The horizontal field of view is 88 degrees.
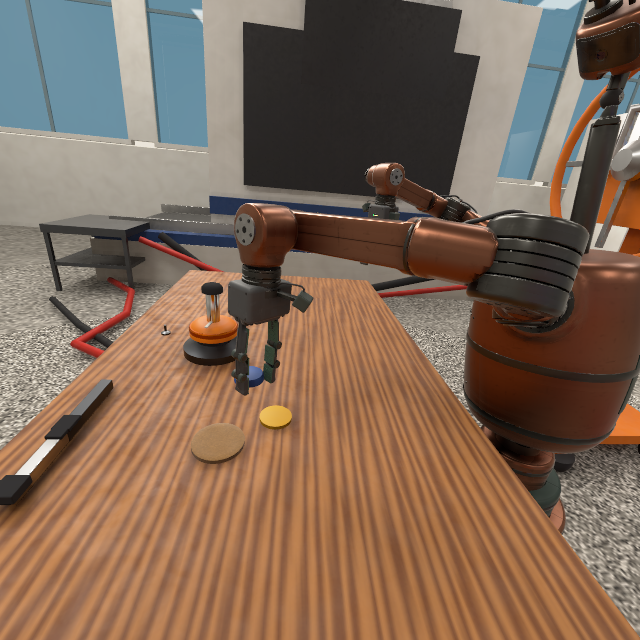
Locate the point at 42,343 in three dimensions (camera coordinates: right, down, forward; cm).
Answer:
(-213.0, 18.0, 253.5)

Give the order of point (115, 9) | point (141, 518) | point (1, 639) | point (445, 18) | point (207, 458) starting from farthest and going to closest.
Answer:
point (115, 9), point (445, 18), point (207, 458), point (141, 518), point (1, 639)

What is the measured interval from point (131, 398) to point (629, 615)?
71.95 inches

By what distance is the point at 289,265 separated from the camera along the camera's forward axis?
4083mm

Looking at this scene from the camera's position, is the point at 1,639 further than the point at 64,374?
No

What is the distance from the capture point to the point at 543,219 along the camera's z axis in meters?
0.331

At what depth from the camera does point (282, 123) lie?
11.909 feet

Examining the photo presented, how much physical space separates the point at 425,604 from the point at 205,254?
3.992 metres

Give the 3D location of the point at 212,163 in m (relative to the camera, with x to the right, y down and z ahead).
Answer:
(-1.233, -1.794, 3.787)

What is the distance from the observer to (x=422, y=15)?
11.025 feet

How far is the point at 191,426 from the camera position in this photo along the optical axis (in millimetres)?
681

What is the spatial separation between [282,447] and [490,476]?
40.1 cm

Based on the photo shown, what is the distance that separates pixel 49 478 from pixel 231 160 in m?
3.905

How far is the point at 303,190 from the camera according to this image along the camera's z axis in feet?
12.871

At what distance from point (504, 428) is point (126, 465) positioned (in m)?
0.860

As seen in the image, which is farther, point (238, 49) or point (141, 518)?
point (238, 49)

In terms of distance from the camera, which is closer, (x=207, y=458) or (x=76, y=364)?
(x=207, y=458)

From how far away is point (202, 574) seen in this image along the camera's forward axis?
43.5 centimetres

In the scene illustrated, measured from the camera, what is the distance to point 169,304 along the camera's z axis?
126.6cm

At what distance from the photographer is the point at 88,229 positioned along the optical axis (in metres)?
3.304

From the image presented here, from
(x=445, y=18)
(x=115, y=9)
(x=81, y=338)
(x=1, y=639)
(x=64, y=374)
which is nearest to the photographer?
(x=1, y=639)

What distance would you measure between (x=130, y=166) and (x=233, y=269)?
13.034 ft

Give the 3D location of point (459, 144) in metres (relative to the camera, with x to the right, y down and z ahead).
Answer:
(1.635, -2.057, 3.871)
